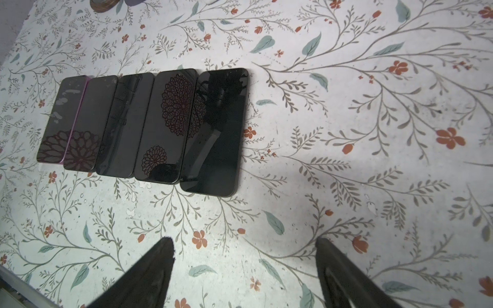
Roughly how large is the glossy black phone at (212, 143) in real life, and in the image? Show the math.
Real size: about 14.6 cm
Opposite edges: (206, 194), (223, 70)
Size in the image = sqrt((223 - 206)^2 + (194 - 70)^2) = 125 px
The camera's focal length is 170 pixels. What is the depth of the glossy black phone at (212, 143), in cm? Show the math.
Distance = focal length * real size / size in the image = 170 * 14.6 / 125 = 19.9 cm
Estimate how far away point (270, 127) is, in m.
0.20
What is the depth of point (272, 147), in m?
0.19
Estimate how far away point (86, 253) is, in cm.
22.2
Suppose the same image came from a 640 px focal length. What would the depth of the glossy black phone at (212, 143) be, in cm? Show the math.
Distance = focal length * real size / size in the image = 640 * 14.6 / 125 = 74.8 cm
